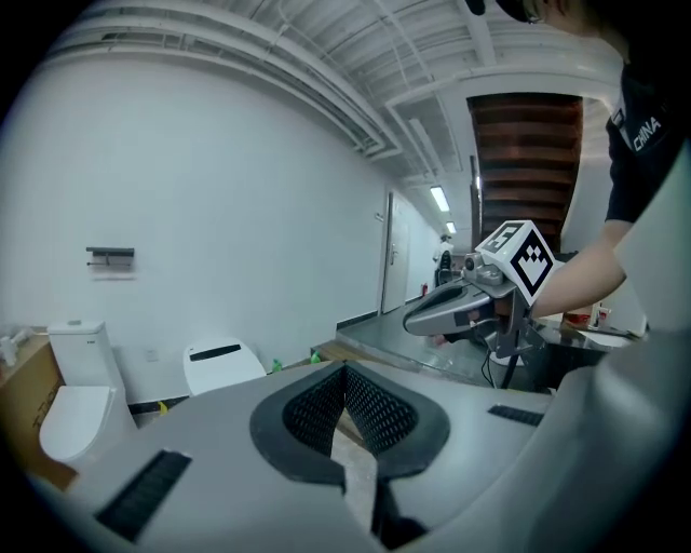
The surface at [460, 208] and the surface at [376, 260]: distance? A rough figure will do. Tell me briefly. Roughly 3.1 m in a straight line.
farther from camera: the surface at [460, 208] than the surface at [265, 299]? Yes.
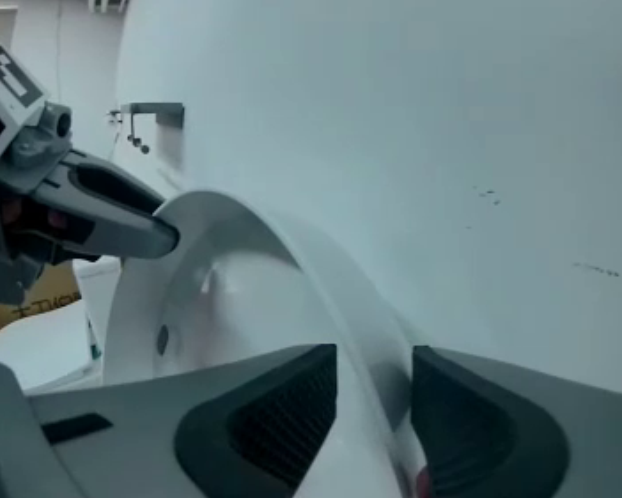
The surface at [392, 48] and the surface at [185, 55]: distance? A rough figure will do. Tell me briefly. Roughly 0.5 m in a straight line.
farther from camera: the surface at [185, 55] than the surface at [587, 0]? Yes.
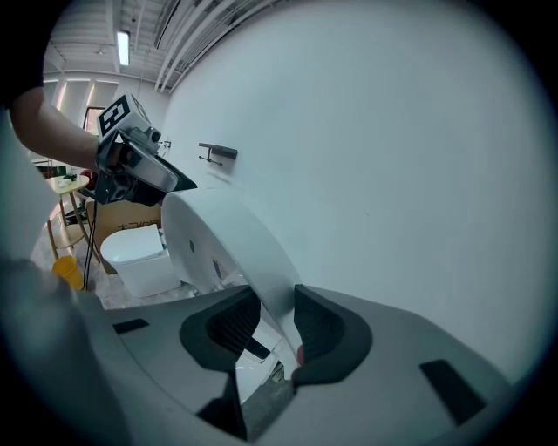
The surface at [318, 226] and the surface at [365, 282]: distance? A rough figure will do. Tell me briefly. Roughly 0.2 m in a straight line.
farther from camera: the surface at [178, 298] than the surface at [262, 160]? Yes.
